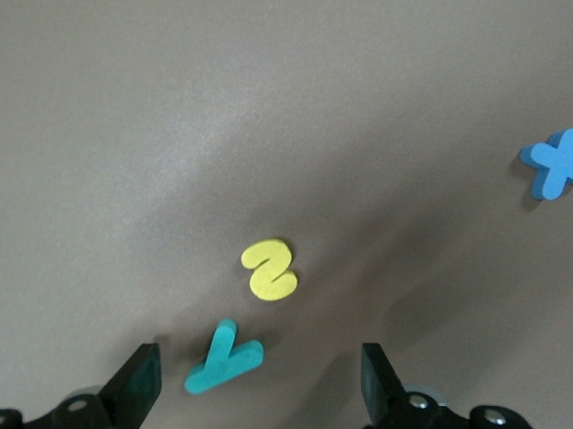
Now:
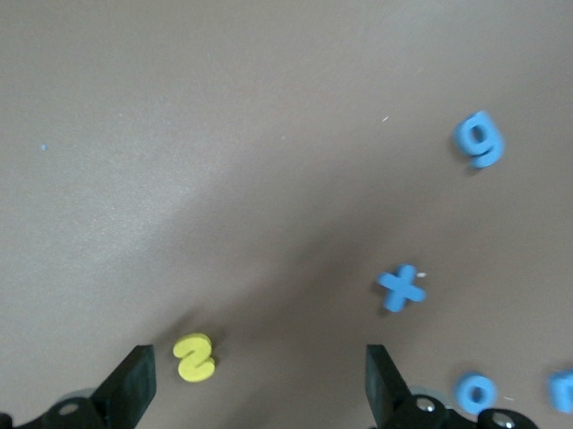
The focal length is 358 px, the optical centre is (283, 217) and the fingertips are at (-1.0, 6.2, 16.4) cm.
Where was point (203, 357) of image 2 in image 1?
[281, 268]
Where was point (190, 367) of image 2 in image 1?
[264, 281]
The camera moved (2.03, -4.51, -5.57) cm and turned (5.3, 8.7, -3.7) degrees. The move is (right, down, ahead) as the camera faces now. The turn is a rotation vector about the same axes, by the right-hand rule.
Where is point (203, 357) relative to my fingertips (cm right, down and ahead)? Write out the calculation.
Same point in image 1: (281, 268)
Lens distortion: small
With the camera's turn undone = (281, 268) rotated by (-5.3, -8.7, 3.7) degrees = (221, 301)
Parallax in y = 301 - 357 = -56 px
Pixels from centre = 301 - 217 = 84 px
Depth = (focal length * move down - pixels from centre * move ahead) / parallax = (358 * (-4.51) - 84 * (-5.57)) / (-56) = (-1614.58 - (-467.88)) / (-56) = -1146.7 / (-56) = 20.5 cm
Right of the camera = (x - centre x) * depth / focal length = (203 - 283) * 20.5 / 358 = -4.6 cm
Down from the camera = (y - centre y) * depth / focal length = (357 - 217) * 20.5 / 358 = 8.0 cm
Offset = (right, down, depth) - fingertips = (-4.6, 8.0, 20.5) - (-1.0, 6.2, 16.4) = (-3.6, 1.8, 4.1) cm
Between the fingers? no
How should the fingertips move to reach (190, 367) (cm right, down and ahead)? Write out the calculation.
Same point in image 1: (264, 281)
Lens distortion: small
With the camera's turn undone = (264, 281) rotated by (-5.3, -8.7, 3.7) degrees = (202, 314)
Parallax in y = 314 - 367 = -53 px
Pixels from centre = 314 - 217 = 97 px
Depth = (focal length * move down - pixels from centre * move ahead) / parallax = (358 * (-4.51) - 97 * (-5.57)) / (-53) = (-1614.58 - (-540.29)) / (-53) = -1074.29 / (-53) = 20.3 cm
Right of the camera = (x - centre x) * depth / focal length = (190 - 283) * 20.3 / 358 = -5.3 cm
Down from the camera = (y - centre y) * depth / focal length = (367 - 217) * 20.3 / 358 = 8.5 cm
Offset = (right, down, depth) - fingertips = (-5.3, 8.5, 20.3) - (-1.0, 6.2, 16.4) = (-4.3, 2.3, 3.9) cm
Between the fingers? no
